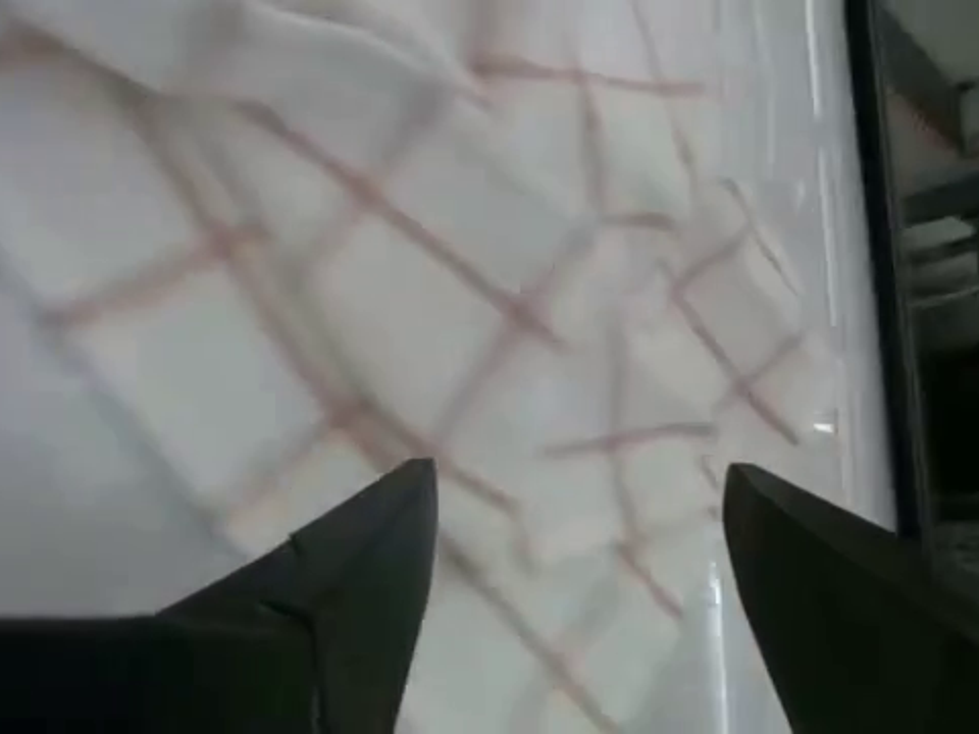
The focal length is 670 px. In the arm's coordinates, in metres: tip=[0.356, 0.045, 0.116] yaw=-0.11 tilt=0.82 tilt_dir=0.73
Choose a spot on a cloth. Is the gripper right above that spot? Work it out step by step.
Cloth: pixel (364, 221)
Where the gripper would land: (318, 498)
Error right in the image ~ 0.008 m
Error up in the image ~ 0.098 m
Image right, in the arm's axes = (cos(yaw), sin(yaw)) = (cos(-0.11), sin(-0.11)) = (0.994, -0.110)
Image up, in the arm's axes = (-sin(yaw), cos(yaw)) = (0.110, 0.994)
Move = error right * image right + error up * image up = 0.008 * (0.994, -0.110) + 0.098 * (0.110, 0.994) = (0.019, 0.097) m
Target = tip + move = (0.356, 0.045) + (0.019, 0.097) = (0.375, 0.142) m
Length of the move = sqrt(0.019**2 + 0.097**2) = 0.099 m
Lined up (within 0.02 m)? 0.099 >= 0.02, so no
